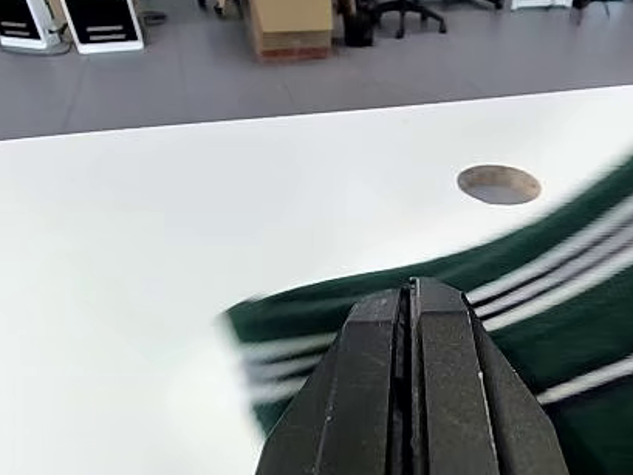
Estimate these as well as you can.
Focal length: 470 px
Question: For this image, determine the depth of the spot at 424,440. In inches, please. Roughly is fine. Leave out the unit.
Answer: 2

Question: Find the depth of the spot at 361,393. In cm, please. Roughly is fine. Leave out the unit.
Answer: 6

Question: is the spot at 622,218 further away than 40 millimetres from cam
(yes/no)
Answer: yes

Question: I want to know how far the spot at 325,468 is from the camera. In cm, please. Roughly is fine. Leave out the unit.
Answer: 6

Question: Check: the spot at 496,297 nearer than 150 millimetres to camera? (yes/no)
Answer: yes

